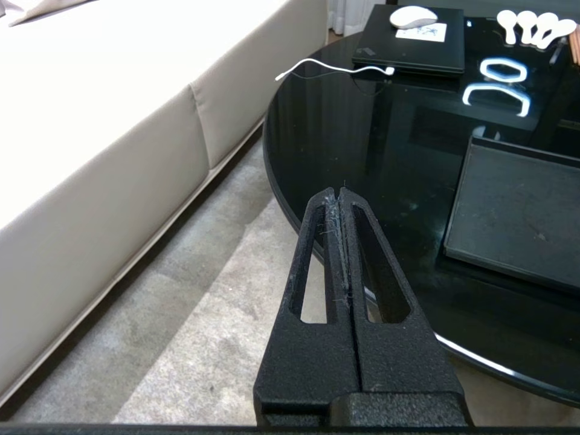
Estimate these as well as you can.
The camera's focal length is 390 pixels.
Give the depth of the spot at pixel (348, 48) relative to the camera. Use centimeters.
~90.2 centimeters
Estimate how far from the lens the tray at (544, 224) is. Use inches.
~19.4 inches
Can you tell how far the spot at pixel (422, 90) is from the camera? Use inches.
~29.8 inches
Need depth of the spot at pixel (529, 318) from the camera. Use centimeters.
~40.9 centimeters
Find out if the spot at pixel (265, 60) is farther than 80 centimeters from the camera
yes
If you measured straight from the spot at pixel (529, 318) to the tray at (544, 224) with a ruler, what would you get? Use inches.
~5.9 inches
